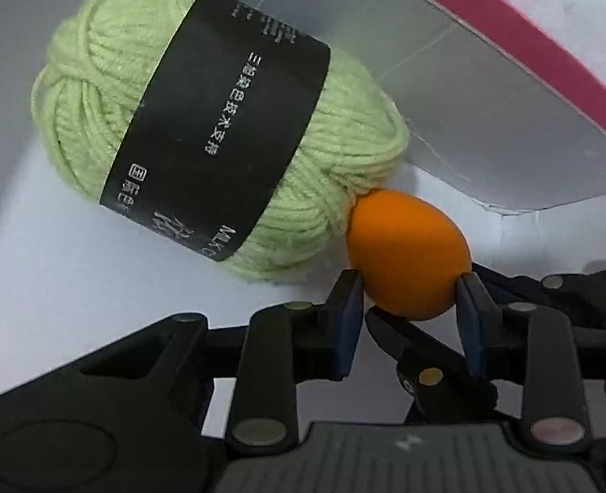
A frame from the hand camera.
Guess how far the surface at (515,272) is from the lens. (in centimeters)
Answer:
About 23.4 centimeters from the camera.
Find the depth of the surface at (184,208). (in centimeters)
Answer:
13.9 centimeters from the camera.
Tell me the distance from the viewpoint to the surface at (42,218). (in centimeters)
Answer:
Depth: 16.8 centimeters.
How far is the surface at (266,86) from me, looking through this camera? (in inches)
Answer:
It's roughly 5.1 inches from the lens.
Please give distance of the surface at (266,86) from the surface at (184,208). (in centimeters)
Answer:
It comes to 4.0 centimeters.
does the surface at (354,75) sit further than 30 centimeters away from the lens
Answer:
Nope.
